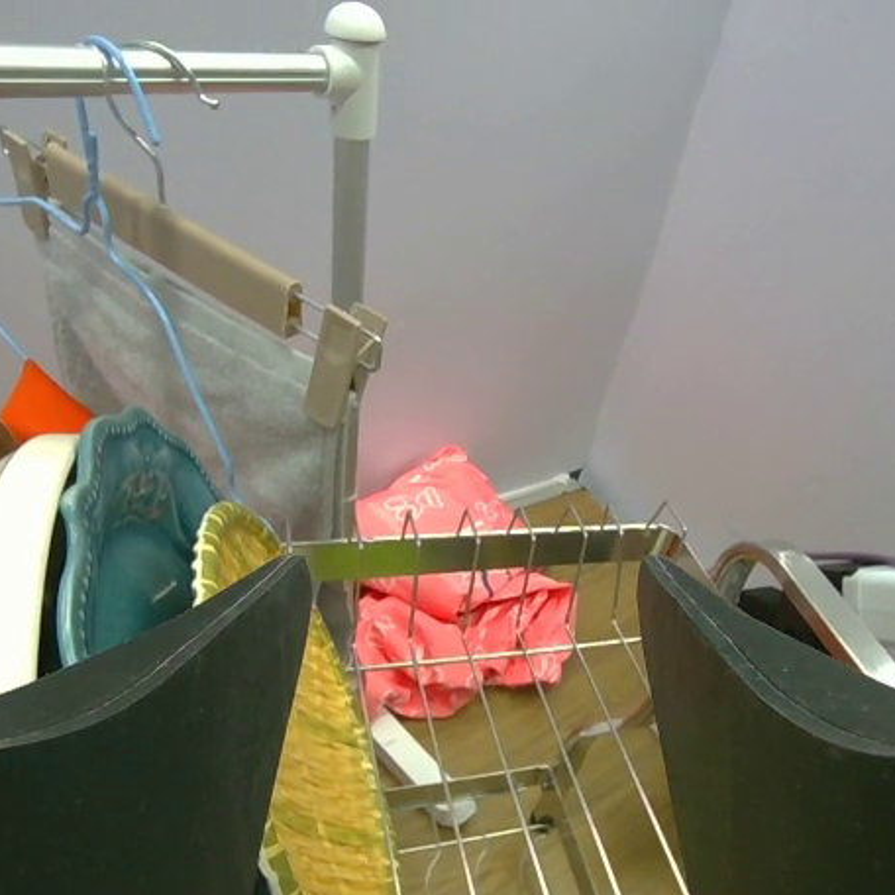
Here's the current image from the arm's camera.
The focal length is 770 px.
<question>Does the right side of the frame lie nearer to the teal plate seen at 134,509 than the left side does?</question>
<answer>no</answer>
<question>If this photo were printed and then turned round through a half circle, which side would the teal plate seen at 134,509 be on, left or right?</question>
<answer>right</answer>
